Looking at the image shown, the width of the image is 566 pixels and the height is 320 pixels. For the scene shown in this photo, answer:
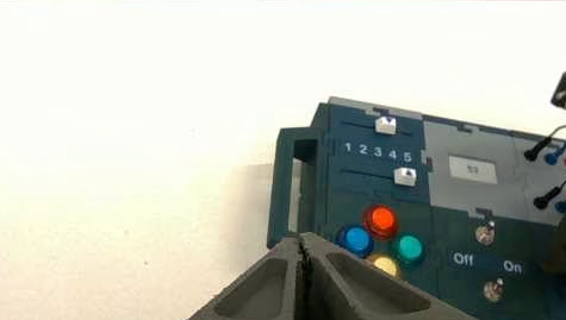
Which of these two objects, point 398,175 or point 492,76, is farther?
point 492,76

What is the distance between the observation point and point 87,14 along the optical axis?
63.8 centimetres

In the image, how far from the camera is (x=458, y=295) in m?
0.437

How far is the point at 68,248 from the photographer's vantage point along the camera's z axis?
47.9cm

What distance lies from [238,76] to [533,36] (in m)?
0.463

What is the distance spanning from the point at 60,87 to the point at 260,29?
26.3cm

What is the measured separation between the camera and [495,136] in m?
0.543

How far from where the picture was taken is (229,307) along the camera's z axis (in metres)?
0.092

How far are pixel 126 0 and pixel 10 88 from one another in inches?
7.59

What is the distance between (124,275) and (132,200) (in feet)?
0.261

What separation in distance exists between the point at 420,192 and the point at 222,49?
12.32 inches

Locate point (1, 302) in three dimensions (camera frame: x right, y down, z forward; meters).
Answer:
(-0.248, 0.126, 0.442)

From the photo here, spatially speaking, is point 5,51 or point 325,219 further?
point 5,51

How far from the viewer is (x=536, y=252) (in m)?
0.475

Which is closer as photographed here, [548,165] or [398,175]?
[398,175]

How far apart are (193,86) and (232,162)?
0.369 feet

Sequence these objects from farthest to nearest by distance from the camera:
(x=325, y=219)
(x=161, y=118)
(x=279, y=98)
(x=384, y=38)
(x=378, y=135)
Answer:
(x=384, y=38)
(x=279, y=98)
(x=161, y=118)
(x=378, y=135)
(x=325, y=219)

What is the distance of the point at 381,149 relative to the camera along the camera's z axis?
50.3cm

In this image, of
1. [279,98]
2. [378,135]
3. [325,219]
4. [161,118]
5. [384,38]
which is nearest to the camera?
[325,219]

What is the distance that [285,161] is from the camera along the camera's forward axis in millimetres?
478

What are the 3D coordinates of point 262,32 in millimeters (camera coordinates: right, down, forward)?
(-27, -167, 680)

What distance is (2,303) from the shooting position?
0.441 m

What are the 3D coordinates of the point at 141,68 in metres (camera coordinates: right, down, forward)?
(-0.169, -0.109, 0.609)
